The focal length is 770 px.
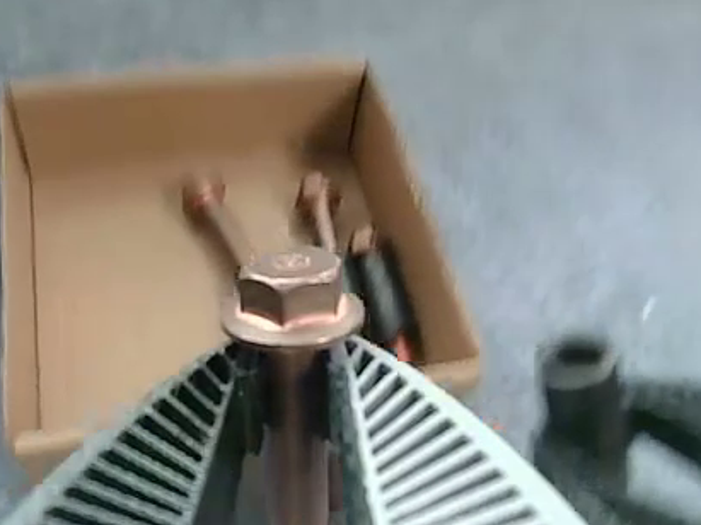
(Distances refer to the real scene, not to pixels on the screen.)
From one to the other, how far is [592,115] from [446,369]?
0.695ft

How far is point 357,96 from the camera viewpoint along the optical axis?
1.156ft

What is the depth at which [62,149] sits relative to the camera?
329mm

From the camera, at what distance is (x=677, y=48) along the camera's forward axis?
1.557ft

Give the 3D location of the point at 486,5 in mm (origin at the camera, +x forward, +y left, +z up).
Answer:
(471, -83, 157)

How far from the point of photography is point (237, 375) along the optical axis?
11.4cm

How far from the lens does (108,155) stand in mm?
336

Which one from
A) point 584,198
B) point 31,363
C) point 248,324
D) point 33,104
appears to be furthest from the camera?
point 584,198

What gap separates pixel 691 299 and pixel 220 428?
1.034 feet

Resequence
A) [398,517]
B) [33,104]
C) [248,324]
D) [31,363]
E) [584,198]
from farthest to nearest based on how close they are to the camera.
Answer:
1. [584,198]
2. [33,104]
3. [31,363]
4. [248,324]
5. [398,517]

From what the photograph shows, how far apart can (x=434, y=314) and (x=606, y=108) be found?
7.96 inches

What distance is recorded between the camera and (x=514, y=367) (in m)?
0.329

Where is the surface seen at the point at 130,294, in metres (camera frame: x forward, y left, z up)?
(0.316, 0.091, -0.013)

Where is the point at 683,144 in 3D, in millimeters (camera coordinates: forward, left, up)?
(427, -181, 65)

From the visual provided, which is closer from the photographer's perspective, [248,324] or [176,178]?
[248,324]

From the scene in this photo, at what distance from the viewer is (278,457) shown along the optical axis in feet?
0.393

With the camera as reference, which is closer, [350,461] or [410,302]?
[350,461]

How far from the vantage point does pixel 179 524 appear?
0.088m

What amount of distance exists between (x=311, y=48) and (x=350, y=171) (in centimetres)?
9.9

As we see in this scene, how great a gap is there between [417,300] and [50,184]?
0.169 metres

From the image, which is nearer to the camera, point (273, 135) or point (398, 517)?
point (398, 517)

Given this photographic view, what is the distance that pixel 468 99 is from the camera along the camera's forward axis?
0.422m

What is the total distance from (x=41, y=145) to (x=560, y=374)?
0.248m
